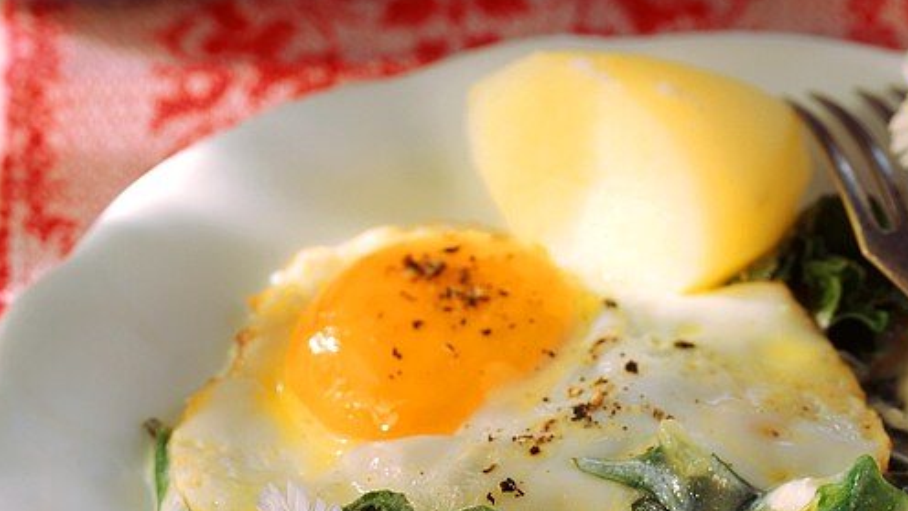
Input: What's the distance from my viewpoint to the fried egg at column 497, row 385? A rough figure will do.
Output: Looks like 24 inches.
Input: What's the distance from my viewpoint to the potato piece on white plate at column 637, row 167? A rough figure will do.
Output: Looks like 25 inches.
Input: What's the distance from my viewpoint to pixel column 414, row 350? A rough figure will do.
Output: Looks like 24 inches.
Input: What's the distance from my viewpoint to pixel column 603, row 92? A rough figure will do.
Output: Looks like 26 inches.
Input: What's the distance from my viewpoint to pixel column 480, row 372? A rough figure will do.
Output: Looks like 24 inches.
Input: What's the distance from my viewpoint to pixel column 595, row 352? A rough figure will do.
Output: Looks like 24 inches.
